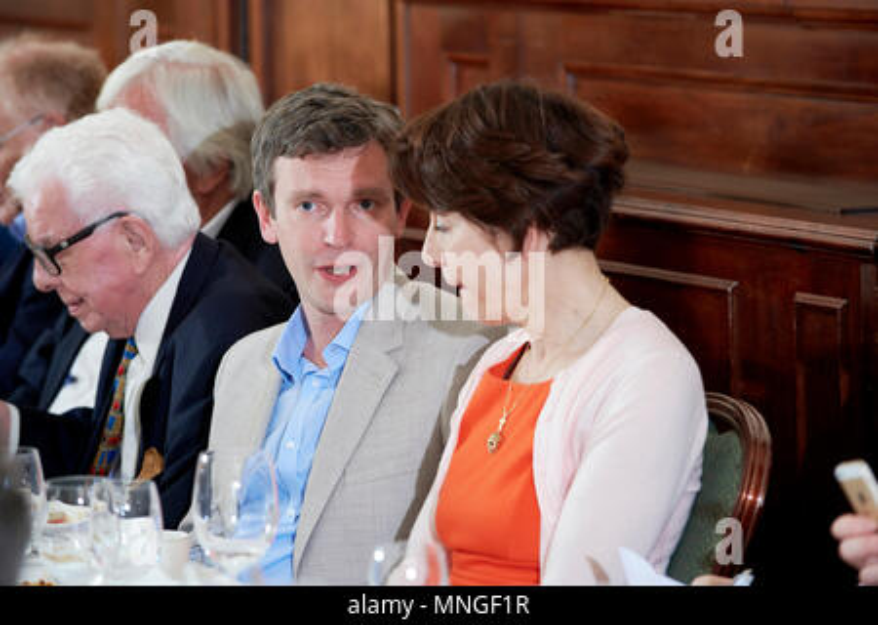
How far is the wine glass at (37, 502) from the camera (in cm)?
382.3
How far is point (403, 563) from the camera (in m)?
3.53
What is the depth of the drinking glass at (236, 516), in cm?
370.0
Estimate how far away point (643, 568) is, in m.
3.56
